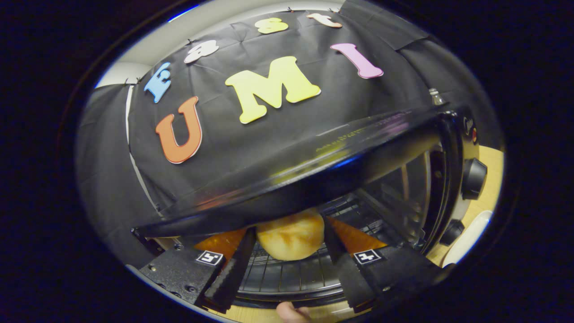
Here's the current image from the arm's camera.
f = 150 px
(1) At what distance from the camera does the spot at (227, 129) appear? Answer in meters. Answer in a sentence.
Solution: That's 0.517 meters.
(2) At what distance from the camera does the round golden bun @ (290, 235) appear? Answer in meters. Answer in a sentence.
Solution: That's 0.105 meters.
(3) At what distance from the camera does the spot at (270, 65) appear? Answer in meters. Answer in a sentence.
Solution: That's 0.498 meters.
(4) At what distance from the camera does the spot at (247, 72) appear? Answer in meters. Answer in a sentence.
Solution: That's 0.503 meters.
(5) At what distance from the camera does the spot at (243, 132) appear? Answer in meters. Answer in a sentence.
Solution: That's 0.520 meters.
(6) At what distance from the camera does the spot at (372, 101) appear? Answer in meters. Answer in a sentence.
Solution: That's 0.468 meters.
